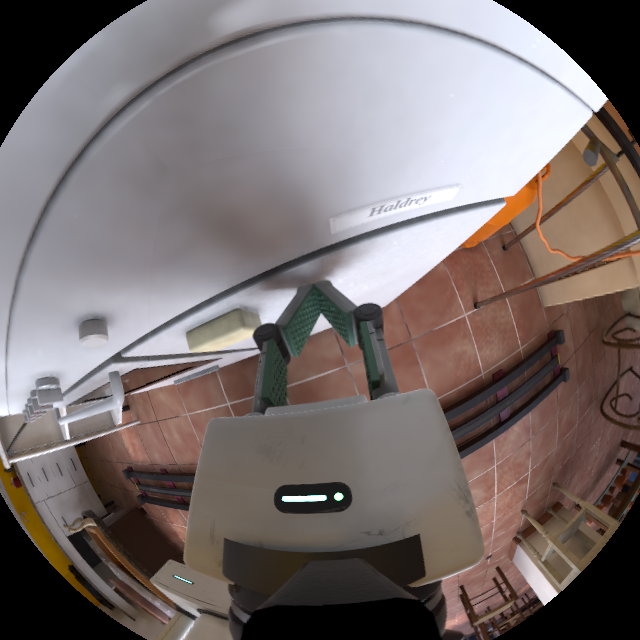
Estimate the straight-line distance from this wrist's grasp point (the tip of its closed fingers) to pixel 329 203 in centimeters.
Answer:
8.4

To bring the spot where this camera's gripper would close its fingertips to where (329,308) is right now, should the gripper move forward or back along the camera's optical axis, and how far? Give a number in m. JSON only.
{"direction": "back", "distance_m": 0.019}

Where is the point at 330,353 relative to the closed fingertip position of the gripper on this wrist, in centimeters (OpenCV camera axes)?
(4.0, 13.5, 63.2)

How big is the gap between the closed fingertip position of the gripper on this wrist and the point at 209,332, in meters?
0.090

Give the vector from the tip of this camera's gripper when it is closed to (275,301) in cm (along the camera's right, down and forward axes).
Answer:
(-3.7, -0.3, 3.1)

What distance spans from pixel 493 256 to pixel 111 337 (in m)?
1.168

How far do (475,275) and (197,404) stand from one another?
1338 mm

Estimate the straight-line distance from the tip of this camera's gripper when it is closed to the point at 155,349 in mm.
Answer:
170

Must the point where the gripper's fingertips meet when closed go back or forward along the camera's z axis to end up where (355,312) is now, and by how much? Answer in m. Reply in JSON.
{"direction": "back", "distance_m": 0.041}

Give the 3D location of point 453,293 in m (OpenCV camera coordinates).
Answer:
(0.530, -0.105, 0.756)

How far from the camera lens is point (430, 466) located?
0.129 feet

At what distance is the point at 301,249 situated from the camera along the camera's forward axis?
0.115m

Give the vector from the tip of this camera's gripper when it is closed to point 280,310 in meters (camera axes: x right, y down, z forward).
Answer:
(-0.040, 0.003, 0.072)

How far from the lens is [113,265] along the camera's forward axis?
55 mm

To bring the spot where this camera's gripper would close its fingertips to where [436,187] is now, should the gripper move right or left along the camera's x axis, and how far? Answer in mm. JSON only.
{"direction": "right", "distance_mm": 62}

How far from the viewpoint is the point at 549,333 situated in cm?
66.2

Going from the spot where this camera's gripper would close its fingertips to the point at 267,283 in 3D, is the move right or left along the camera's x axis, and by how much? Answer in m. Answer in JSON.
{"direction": "left", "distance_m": 0.033}

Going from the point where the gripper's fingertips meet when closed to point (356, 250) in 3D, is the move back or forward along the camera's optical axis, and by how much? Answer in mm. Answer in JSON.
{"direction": "back", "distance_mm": 18}

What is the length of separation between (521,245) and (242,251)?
50.17 inches

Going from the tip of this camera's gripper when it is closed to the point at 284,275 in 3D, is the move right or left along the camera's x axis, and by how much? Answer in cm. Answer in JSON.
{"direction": "left", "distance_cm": 2.1}
